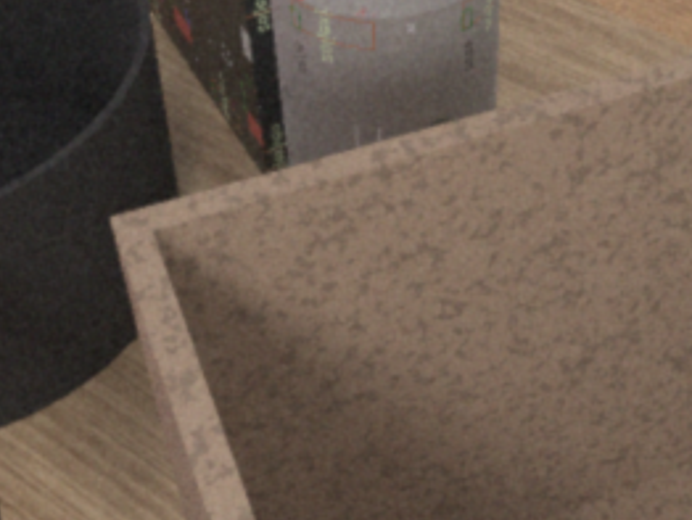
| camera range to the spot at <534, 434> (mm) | 376 |
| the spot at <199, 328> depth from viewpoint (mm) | 297 |
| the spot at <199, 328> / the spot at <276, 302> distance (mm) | 17 |
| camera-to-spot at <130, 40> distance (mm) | 485 |
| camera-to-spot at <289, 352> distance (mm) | 313 |
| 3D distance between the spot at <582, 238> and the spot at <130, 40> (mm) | 222 |
